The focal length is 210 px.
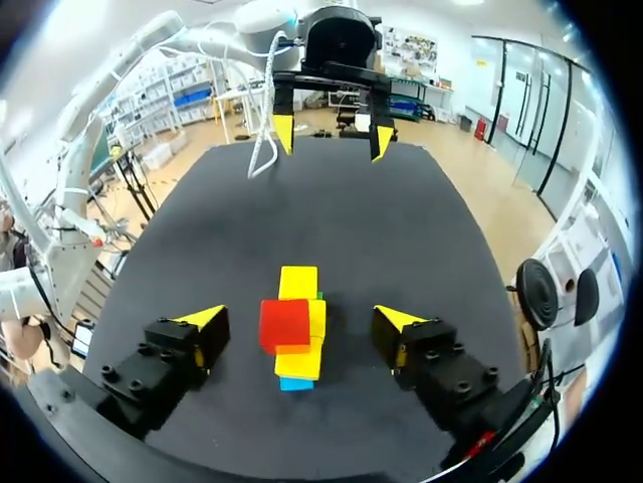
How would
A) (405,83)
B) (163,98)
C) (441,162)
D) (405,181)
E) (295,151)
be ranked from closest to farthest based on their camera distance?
1. (405,181)
2. (295,151)
3. (441,162)
4. (405,83)
5. (163,98)

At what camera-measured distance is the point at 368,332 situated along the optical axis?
21.8 cm

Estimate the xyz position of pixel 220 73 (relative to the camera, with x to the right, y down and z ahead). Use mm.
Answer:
(-1674, -3082, 2986)

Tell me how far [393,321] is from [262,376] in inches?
6.98

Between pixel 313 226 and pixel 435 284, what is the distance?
204mm

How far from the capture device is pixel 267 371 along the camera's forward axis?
19.1 centimetres

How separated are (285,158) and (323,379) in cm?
46.3

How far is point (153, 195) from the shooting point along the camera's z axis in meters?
1.819

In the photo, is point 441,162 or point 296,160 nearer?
point 296,160

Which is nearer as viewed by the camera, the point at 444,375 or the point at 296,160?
the point at 444,375

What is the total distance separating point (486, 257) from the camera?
0.269 metres

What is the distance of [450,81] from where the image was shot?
2.791m

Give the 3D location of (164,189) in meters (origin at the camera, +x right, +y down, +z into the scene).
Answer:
(-1.541, -0.475, 1.882)

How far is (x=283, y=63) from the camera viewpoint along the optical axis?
316 mm

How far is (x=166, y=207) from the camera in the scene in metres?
0.396

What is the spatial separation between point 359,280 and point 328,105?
4057 millimetres

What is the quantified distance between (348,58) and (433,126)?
4000mm

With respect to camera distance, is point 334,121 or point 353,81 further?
point 334,121

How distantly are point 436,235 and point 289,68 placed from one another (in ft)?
1.415

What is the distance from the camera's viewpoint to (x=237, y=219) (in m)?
0.353

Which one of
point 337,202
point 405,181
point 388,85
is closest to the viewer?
point 388,85

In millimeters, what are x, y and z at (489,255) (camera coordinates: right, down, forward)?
(323, 38, 272)

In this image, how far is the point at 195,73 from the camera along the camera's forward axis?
2.839 meters
